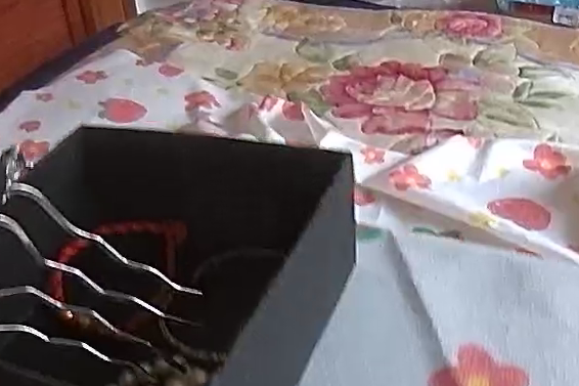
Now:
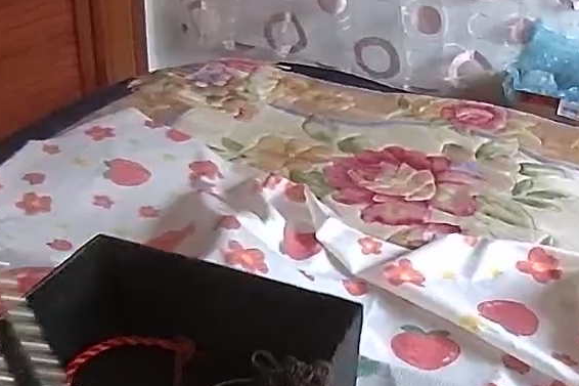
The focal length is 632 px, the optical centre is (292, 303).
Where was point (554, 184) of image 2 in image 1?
[555, 85]
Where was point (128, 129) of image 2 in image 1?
[120, 70]
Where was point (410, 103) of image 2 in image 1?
[403, 19]
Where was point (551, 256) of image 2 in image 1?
[558, 152]
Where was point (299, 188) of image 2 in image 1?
[296, 107]
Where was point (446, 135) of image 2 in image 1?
[442, 46]
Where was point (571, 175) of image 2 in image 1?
[571, 75]
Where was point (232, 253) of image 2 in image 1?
hidden
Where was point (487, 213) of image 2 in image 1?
[489, 116]
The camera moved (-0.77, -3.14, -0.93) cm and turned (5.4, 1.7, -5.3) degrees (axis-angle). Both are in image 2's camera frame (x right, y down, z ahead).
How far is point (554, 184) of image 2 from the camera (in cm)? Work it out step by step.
In image 1: (555, 85)
Lens distortion: too large to triangulate
Depth ≈ 103.0 cm
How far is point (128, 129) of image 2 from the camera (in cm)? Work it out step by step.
In image 1: (120, 70)
Lens distortion: too large to triangulate
Depth ≈ 107.3 cm
